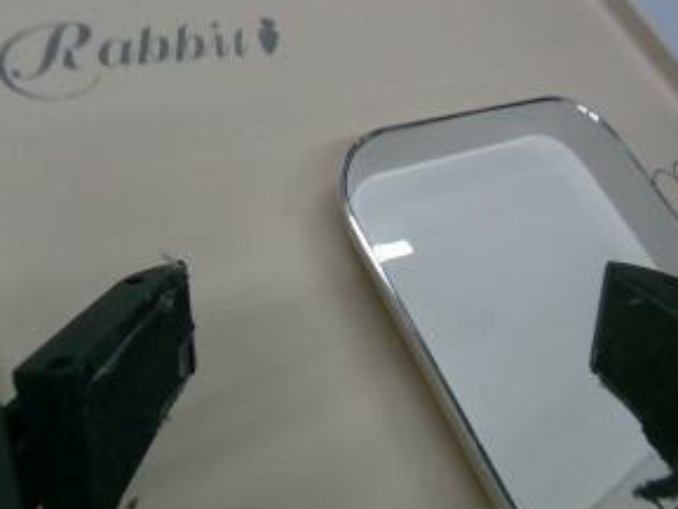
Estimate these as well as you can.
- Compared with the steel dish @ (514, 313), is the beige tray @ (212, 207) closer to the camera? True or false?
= True
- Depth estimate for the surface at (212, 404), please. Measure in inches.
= 5.5
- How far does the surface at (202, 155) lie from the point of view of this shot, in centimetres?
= 17.3
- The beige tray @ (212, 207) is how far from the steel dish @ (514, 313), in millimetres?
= 117
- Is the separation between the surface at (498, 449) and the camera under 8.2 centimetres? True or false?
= False
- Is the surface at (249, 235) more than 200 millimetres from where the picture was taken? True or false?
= False
